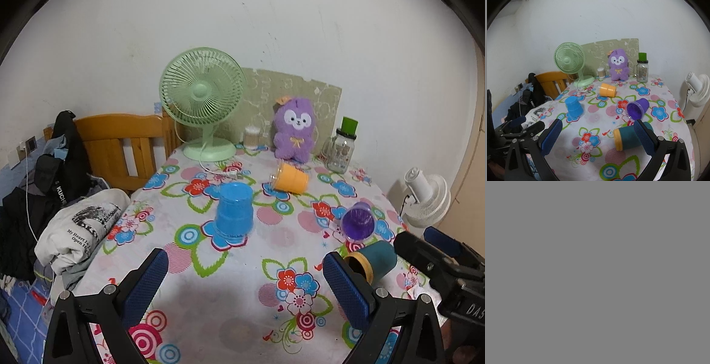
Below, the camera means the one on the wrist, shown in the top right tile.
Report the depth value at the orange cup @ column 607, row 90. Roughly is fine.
40 centimeters

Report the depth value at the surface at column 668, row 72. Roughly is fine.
50 centimeters

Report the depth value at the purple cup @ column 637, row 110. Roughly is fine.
32 centimeters

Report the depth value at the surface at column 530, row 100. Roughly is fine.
78 centimeters

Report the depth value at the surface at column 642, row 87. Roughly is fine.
46 centimeters

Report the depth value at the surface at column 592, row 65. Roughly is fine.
68 centimeters

